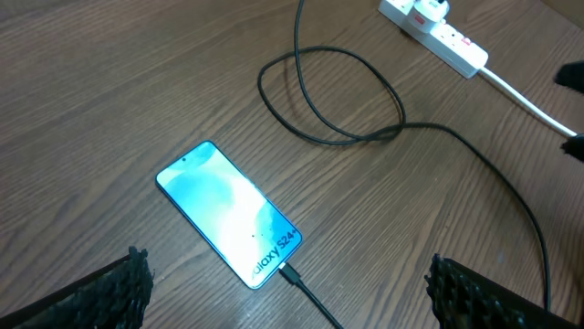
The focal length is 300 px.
- After the wrist spins the camera 360 degrees about its viewing axis, where does the white socket strip appear, right or left?
- Right
- Turn this picture upside down. Is the phone then on the left or right of the white socket strip?
- Right
- Suppose the white socket strip were placed in the phone's spot. Would it appear larger in the camera image than it does now?
- Yes
